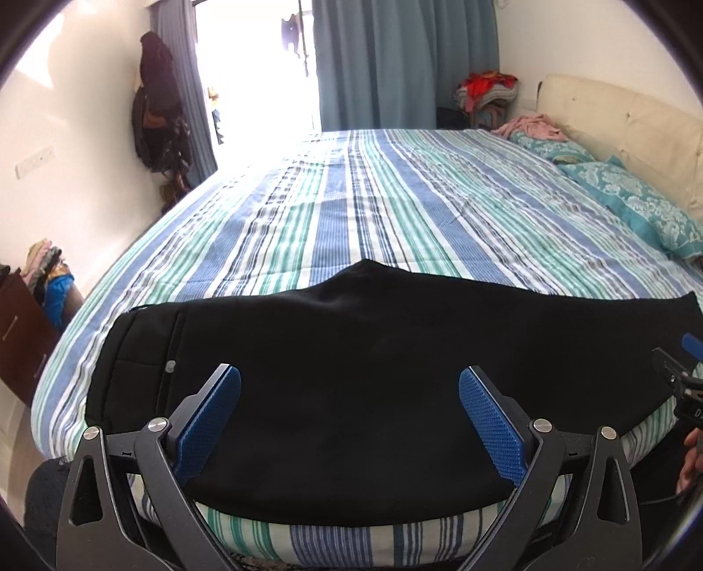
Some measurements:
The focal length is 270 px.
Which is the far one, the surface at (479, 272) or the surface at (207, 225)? the surface at (207, 225)
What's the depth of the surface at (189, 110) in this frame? 174.2 cm
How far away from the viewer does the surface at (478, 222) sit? 44.9 cm
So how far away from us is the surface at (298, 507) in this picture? 12.9 cm
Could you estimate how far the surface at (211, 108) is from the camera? 215.4 cm
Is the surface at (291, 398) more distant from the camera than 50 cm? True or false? false
